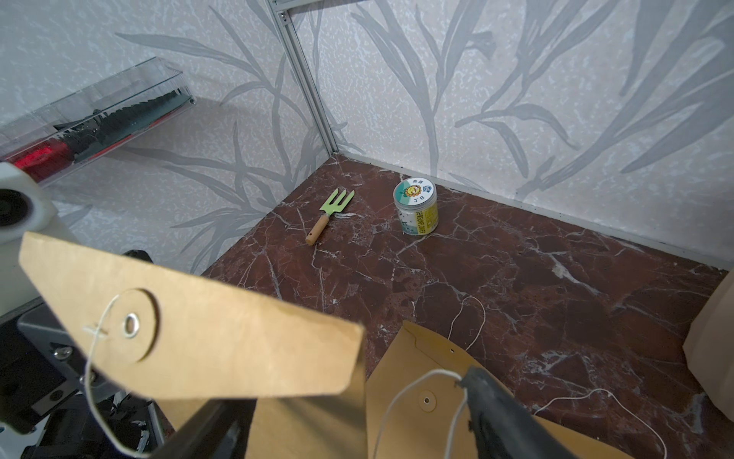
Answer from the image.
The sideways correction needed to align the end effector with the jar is 10.6 cm right.
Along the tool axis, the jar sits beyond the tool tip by 42.4 cm.
